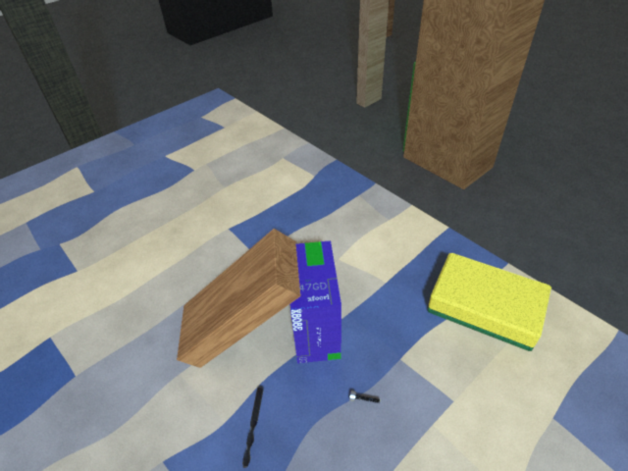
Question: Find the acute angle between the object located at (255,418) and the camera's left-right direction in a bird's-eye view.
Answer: ~84°

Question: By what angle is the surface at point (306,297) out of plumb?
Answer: ~90°

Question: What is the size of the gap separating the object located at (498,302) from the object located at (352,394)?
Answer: ~98 mm

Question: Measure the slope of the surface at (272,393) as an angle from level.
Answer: ~0°

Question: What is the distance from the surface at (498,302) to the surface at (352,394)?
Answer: ~150 mm

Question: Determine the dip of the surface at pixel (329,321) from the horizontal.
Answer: ~90°

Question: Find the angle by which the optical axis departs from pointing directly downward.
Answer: ~44°

